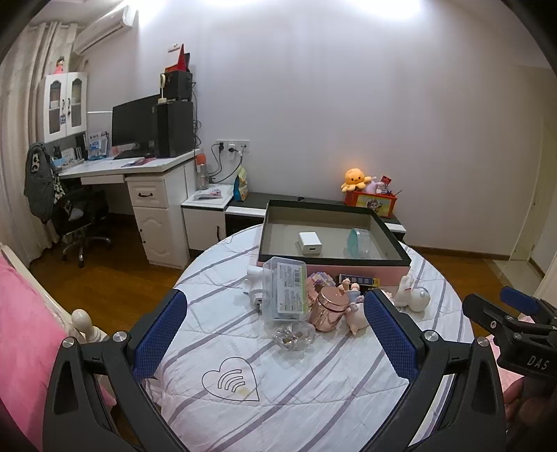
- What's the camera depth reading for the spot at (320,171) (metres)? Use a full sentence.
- The distance from the camera to the spot at (320,171) is 1.49 m.
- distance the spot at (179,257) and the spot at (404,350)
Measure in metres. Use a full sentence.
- The actual distance between the spot at (179,257) and the spot at (404,350) is close to 1.47 m.
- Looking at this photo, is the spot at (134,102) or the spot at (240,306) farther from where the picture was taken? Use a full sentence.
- Of the spot at (134,102) and the spot at (240,306), the one sitting further away is the spot at (134,102).
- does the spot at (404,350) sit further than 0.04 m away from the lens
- yes
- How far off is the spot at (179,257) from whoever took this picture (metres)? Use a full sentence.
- The estimated depth of the spot at (179,257) from the camera is 1.35 m.
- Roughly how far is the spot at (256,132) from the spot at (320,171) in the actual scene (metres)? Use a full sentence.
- Between the spot at (256,132) and the spot at (320,171), the distance is 0.53 m.
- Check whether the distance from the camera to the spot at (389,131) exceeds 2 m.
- no
